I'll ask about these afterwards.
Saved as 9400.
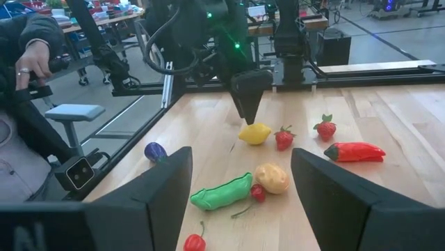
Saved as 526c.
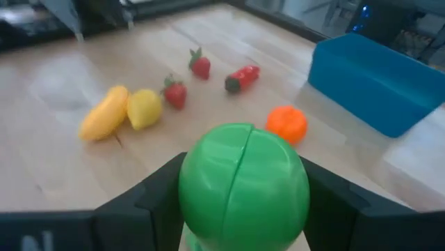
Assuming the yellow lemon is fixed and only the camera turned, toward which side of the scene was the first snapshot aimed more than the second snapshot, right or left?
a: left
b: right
a
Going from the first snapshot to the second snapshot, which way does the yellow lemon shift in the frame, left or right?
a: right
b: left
b
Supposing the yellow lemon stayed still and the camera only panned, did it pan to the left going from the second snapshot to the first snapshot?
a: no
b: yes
b
